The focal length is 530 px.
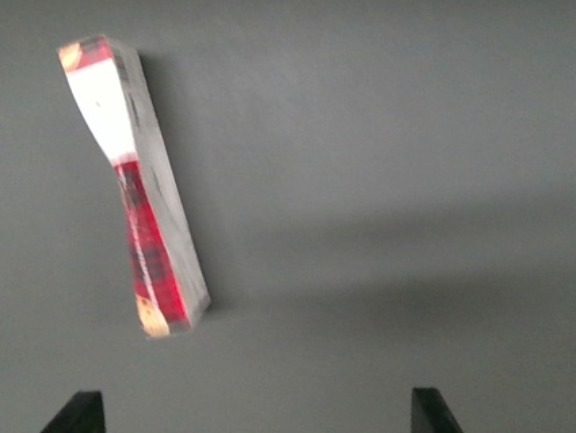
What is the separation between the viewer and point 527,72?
442 mm

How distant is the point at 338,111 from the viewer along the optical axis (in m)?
0.465

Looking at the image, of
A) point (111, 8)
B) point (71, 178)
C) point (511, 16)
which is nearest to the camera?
point (511, 16)

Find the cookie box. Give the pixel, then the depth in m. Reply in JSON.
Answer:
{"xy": [134, 196], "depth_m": 0.413}

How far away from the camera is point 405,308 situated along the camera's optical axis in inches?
19.19

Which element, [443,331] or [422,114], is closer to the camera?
[422,114]

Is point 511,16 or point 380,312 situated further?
point 380,312

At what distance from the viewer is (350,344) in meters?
0.499

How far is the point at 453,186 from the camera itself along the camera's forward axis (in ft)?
1.523

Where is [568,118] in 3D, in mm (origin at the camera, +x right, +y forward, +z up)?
(239, 445, 83)

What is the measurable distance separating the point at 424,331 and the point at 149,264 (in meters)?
0.258

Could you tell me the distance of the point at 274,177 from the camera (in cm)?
48.1

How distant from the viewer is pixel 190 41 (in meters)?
0.469

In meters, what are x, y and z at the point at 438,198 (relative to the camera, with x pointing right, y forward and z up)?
(0.134, 0.468, 0.016)

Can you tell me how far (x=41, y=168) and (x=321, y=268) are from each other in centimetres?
28.3

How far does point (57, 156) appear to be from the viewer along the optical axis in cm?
49.9

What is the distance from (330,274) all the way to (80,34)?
0.315m

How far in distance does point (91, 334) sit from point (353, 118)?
33.2 centimetres
